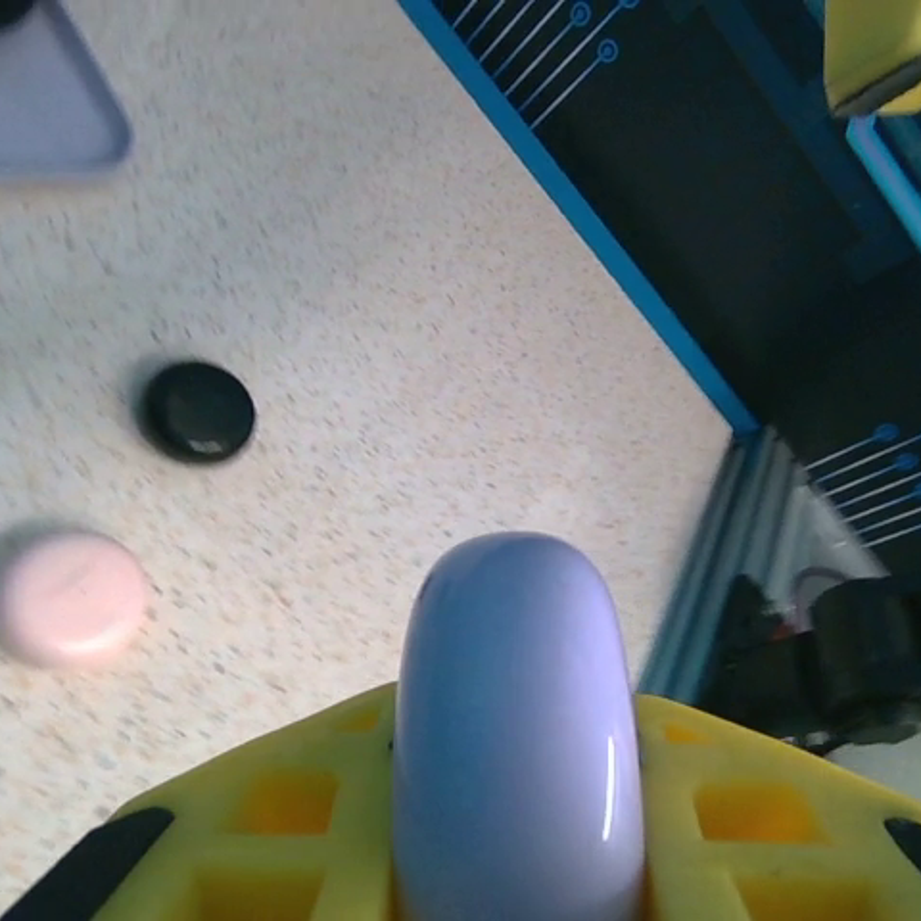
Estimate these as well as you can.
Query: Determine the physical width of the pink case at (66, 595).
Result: I'd say 49 millimeters.
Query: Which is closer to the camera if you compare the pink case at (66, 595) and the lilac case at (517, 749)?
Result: The lilac case is nearer the lens.
